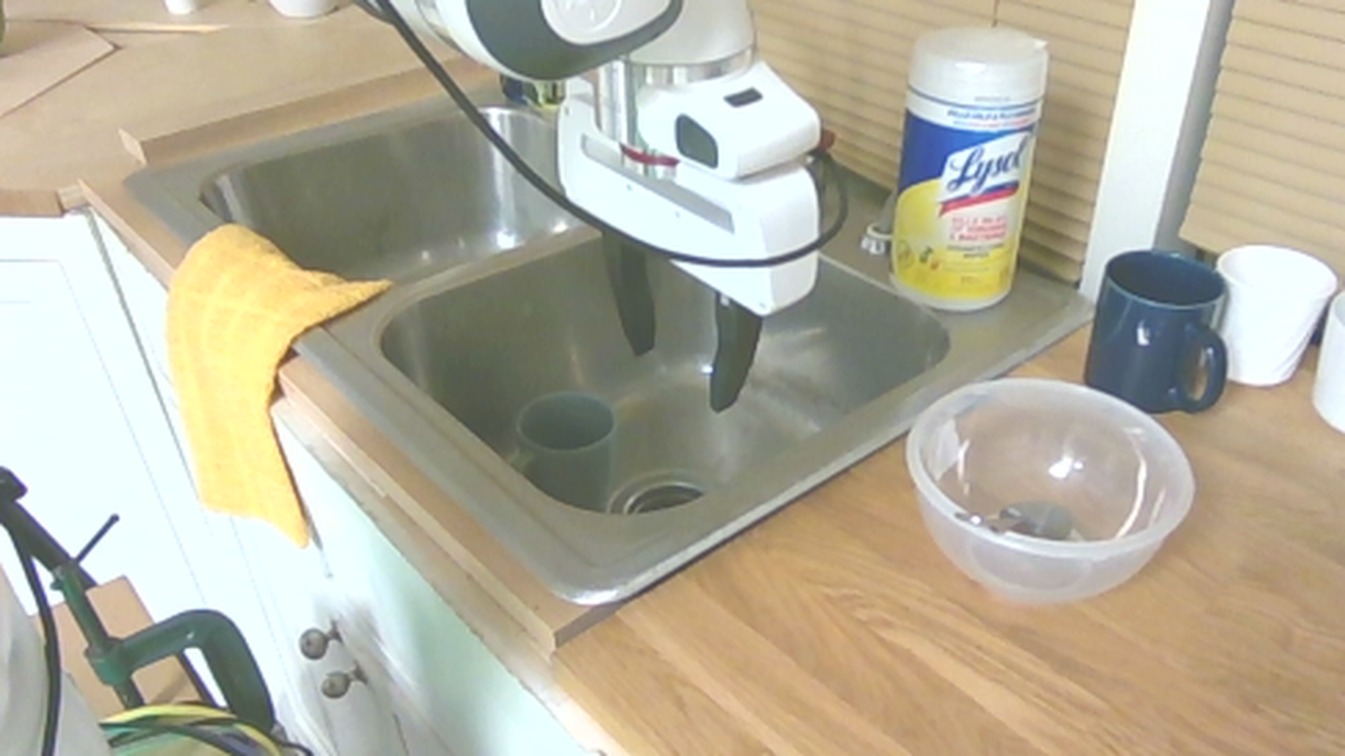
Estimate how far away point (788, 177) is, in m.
0.560
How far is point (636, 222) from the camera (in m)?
0.645
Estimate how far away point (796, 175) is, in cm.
56.3
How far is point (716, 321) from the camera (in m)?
0.636
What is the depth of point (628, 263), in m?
0.686
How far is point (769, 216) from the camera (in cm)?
55.3
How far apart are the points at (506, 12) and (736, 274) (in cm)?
18.9
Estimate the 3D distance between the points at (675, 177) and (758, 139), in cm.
7.9
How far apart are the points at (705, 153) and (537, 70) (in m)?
0.098
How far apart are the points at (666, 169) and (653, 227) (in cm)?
5.1
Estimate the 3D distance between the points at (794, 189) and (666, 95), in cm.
8.0
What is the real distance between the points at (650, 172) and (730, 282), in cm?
8.3
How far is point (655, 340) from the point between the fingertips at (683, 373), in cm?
4.0
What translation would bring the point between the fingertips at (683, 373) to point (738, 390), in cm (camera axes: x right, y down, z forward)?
3.6, 1.2, -3.4
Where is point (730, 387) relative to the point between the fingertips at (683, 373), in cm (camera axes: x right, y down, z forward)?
3.1, 1.1, -4.2
